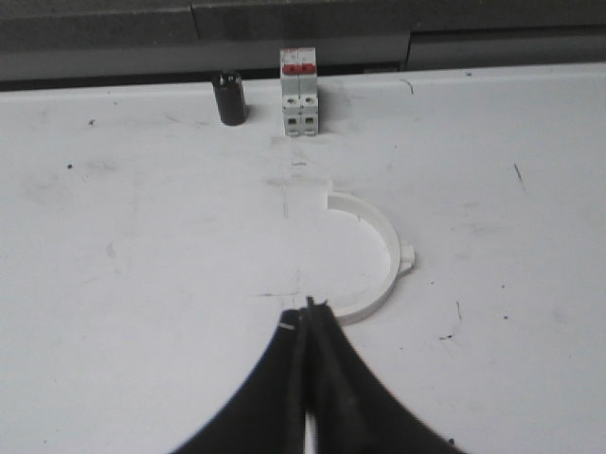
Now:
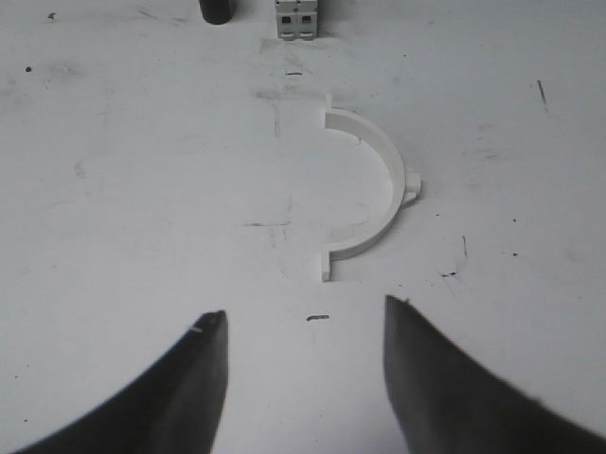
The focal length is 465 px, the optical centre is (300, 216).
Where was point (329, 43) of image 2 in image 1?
[330, 138]
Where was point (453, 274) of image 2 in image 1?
[449, 337]
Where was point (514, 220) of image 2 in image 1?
[503, 286]
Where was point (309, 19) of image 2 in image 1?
[311, 120]
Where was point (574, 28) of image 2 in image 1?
[542, 120]
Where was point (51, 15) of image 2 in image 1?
[91, 122]
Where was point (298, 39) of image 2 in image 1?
[303, 136]
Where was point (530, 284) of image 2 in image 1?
[522, 344]
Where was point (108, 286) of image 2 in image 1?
[132, 354]
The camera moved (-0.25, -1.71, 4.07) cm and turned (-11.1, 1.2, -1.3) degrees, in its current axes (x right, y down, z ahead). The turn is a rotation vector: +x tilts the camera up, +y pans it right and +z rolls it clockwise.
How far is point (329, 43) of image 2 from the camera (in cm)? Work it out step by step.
In image 1: (330, 138)
Lens distortion: small
Without the rotation = (330, 138) rotated by (11.1, -1.2, 1.3) degrees = (324, 42)
Parallax in x = 324 − 329 = -5 px, too small to triangulate
Depth by eye ≈ 42.5 cm
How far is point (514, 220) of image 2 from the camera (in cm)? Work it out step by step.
In image 1: (503, 286)
Lens distortion: small
Without the rotation = (503, 286) rotated by (11.1, -1.2, 1.3) degrees = (489, 200)
Parallax in x = 489 − 514 = -25 px
Pixels from centre = 489 − 300 = 189 px
Depth = (focal length × move right − pixels from centre × move ahead) ÷ parallax = (465 × (-0.25) − 189 × 4.07) ÷ (-25) = (-116.25 − 769.23) ÷ (-25) = -885.48 ÷ (-25) = 35.4 cm
